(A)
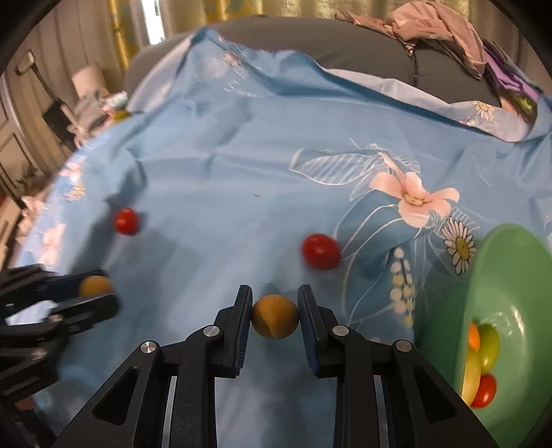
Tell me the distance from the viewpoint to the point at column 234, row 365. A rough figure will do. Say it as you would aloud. seven centimetres
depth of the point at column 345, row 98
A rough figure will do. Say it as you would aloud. thirty-five centimetres
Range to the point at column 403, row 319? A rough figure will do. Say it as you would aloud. ten centimetres
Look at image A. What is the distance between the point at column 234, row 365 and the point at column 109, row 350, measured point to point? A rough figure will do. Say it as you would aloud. fifteen centimetres
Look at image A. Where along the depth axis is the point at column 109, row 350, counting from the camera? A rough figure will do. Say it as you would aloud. twelve centimetres
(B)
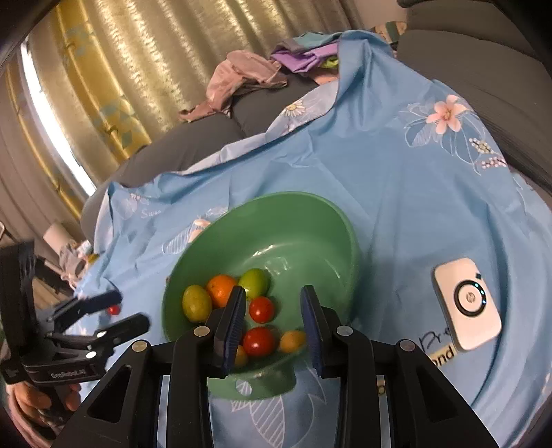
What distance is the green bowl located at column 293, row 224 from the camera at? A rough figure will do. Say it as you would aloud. twenty-five centimetres
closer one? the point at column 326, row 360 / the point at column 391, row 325 the point at column 326, row 360
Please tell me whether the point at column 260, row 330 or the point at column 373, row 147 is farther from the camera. the point at column 373, row 147
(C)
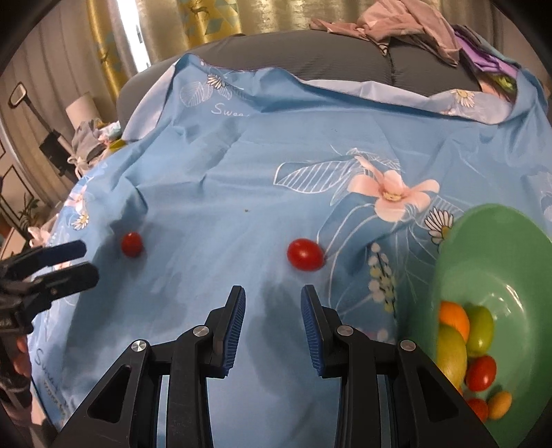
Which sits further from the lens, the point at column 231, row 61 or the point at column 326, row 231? the point at column 231, row 61
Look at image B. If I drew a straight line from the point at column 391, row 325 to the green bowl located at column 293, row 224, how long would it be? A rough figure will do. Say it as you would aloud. sixteen centimetres
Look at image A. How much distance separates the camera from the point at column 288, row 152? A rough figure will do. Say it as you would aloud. twenty centimetres
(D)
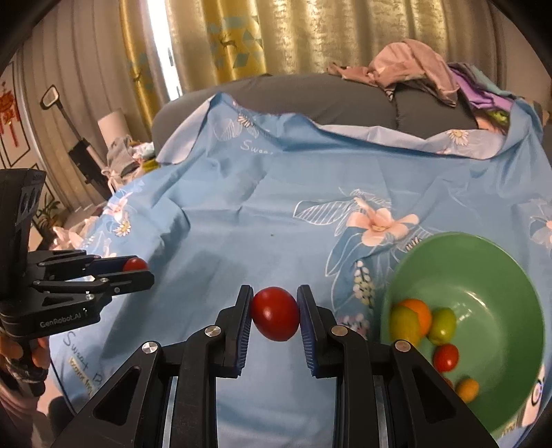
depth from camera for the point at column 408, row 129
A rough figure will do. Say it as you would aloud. forty-two centimetres
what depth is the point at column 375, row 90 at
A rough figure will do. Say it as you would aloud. forty-two centimetres
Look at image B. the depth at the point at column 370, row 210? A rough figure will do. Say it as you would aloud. twenty-eight centimetres
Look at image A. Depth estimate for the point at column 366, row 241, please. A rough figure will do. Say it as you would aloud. fifteen centimetres
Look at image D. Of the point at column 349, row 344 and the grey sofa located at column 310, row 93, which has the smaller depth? the point at column 349, row 344
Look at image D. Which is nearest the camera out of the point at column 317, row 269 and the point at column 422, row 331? the point at column 422, row 331
